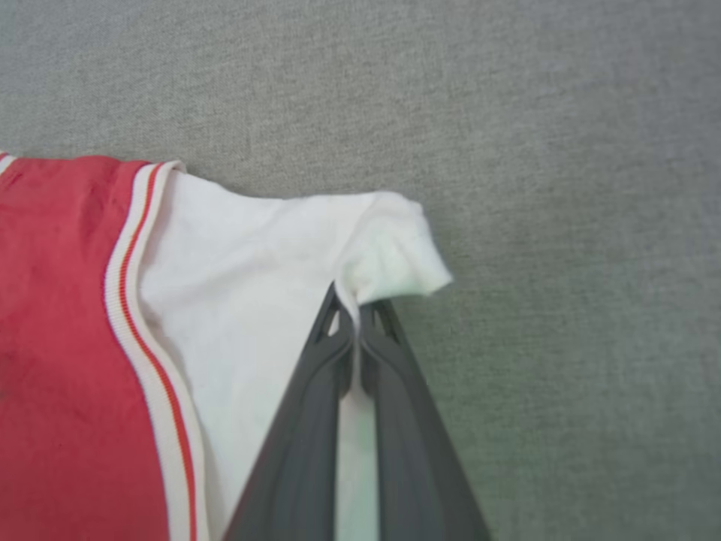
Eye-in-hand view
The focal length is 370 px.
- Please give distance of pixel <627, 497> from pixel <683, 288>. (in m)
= 0.063
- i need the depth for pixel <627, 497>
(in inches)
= 4.1
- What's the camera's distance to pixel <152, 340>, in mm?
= 129
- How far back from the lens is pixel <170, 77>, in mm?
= 151
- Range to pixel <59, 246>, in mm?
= 140
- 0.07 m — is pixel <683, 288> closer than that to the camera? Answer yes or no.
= no
